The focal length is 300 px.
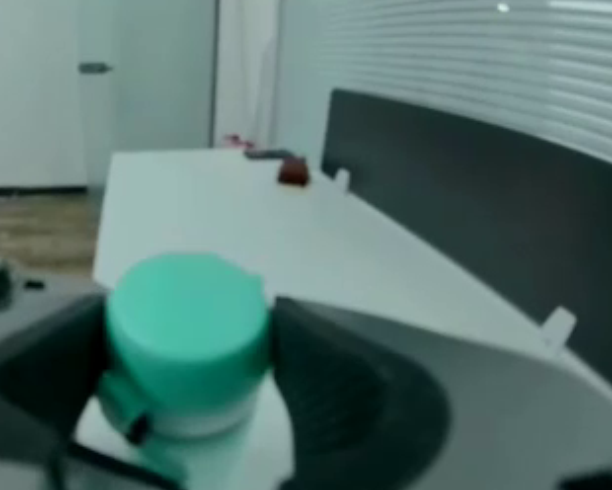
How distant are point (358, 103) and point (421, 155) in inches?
8.14

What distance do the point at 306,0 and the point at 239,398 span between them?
104.7cm

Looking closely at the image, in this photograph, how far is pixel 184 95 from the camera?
1672mm

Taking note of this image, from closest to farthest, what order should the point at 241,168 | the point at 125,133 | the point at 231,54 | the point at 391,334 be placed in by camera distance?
1. the point at 391,334
2. the point at 241,168
3. the point at 125,133
4. the point at 231,54

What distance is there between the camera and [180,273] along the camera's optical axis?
0.315 feet

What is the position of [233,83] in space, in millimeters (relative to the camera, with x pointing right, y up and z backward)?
(-504, 1264, -2087)

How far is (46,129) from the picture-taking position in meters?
1.453

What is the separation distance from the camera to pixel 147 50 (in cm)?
137.6

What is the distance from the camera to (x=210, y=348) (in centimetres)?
8.5

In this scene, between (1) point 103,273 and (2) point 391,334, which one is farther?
(1) point 103,273

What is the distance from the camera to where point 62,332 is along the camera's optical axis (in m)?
0.061

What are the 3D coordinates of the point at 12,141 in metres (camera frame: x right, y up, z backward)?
(-2.093, 0.648, -1.352)

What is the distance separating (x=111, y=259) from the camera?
40.5 centimetres

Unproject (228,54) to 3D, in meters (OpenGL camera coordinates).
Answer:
(-0.509, 1.447, -1.920)

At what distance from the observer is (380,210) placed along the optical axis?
2.397 ft

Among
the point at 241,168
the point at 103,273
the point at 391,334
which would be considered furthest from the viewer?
the point at 241,168

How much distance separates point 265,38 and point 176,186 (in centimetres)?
190.6

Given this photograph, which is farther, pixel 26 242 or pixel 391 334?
pixel 26 242

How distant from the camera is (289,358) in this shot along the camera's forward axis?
9.8 cm

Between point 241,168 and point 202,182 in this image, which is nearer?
point 202,182

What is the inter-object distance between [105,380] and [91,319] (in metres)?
0.023

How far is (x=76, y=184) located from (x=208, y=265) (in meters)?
2.457

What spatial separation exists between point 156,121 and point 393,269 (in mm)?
1789
